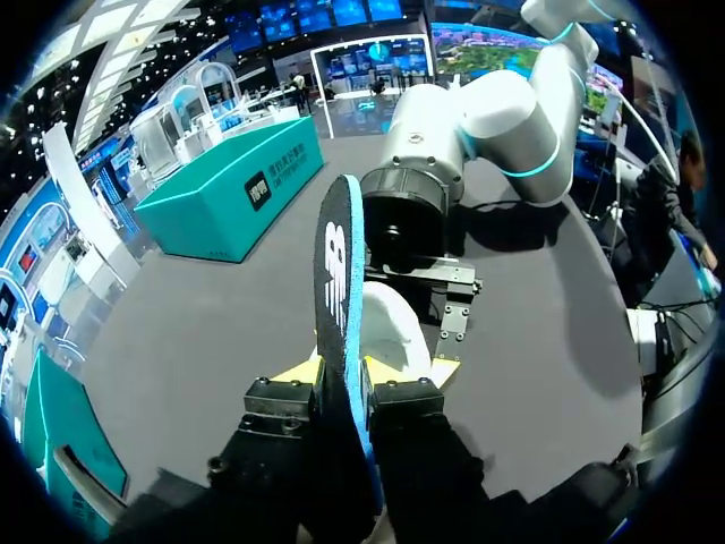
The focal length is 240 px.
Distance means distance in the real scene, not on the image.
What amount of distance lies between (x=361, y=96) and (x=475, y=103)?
6.051m

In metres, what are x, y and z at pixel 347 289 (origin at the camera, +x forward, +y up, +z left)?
(0.091, -0.007, 0.003)

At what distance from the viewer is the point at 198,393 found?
0.212 meters

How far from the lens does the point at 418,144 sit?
20.8cm

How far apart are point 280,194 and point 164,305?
0.305 m

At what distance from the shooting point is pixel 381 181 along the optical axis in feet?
0.501

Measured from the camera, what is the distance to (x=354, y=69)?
4.339 m

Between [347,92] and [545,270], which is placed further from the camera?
[347,92]

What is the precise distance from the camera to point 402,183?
0.481 ft

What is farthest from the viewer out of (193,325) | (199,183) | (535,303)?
(199,183)

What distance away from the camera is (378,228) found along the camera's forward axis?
167mm

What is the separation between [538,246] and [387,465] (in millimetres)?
358

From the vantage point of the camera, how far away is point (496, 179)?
0.415 metres

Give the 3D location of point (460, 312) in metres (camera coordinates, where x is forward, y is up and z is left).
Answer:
(0.170, -0.031, -0.081)

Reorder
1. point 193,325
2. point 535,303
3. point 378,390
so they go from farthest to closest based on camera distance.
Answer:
point 193,325, point 535,303, point 378,390

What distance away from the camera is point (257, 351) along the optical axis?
0.245m

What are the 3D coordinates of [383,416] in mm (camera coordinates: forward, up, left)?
(72, -51, -10)

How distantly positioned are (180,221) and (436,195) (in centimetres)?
38.9

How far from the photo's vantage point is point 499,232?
0.308 metres

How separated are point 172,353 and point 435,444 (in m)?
0.353

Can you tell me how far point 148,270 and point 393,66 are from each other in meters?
6.206

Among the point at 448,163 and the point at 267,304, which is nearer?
the point at 448,163

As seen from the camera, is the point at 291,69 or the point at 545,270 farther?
the point at 291,69
